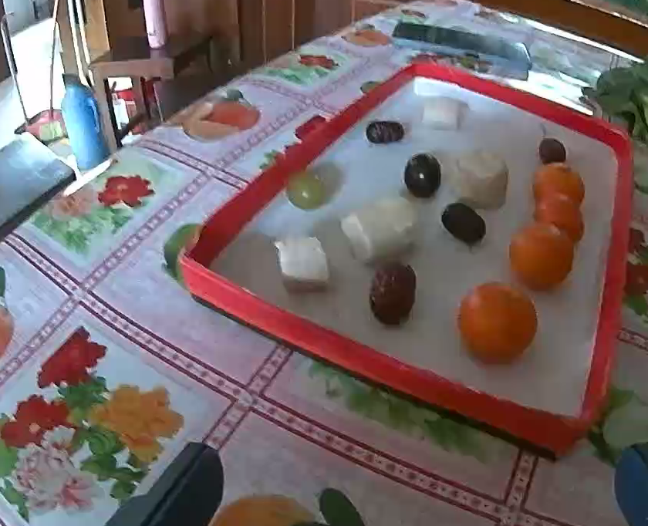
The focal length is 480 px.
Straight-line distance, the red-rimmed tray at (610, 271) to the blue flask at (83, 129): 1.828 m.
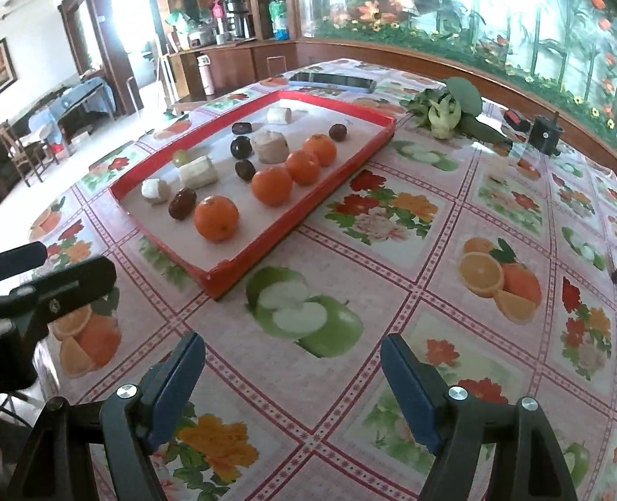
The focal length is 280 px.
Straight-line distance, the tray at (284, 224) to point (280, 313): 0.065 m.
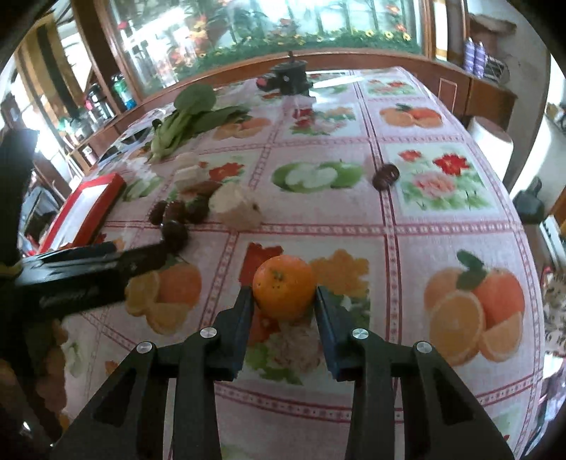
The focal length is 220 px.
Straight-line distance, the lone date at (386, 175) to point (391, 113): 0.152 m.
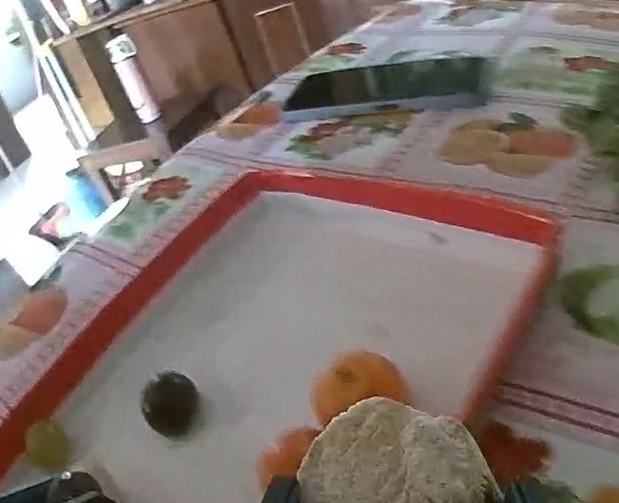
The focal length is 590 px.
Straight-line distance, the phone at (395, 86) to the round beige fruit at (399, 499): 0.391 m.
